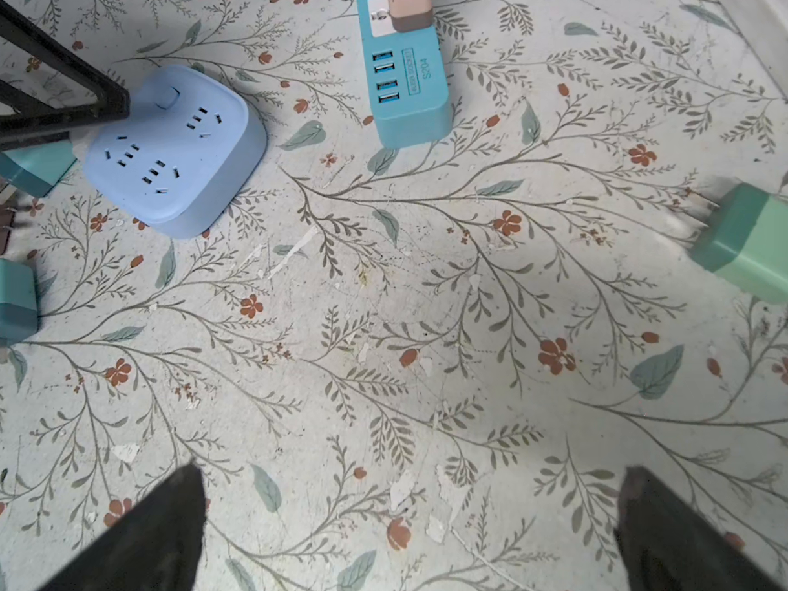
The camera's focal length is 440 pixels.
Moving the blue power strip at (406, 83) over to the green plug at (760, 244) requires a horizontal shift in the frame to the right.
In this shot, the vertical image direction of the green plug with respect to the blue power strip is down.
